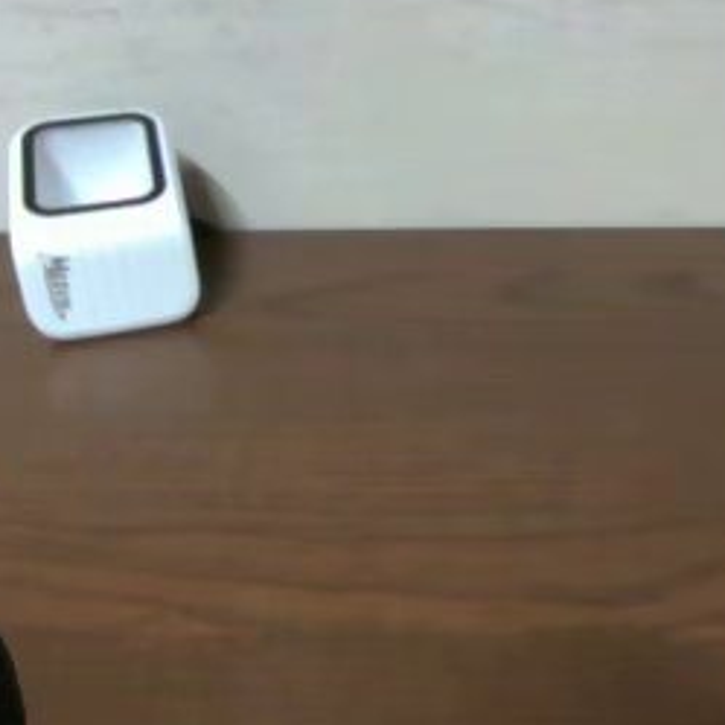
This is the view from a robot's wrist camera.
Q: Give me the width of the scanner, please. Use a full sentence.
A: In reality, the scanner is 0.087 m wide.
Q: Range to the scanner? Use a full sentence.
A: The scanner lies at roughly 0.470 m from the camera.
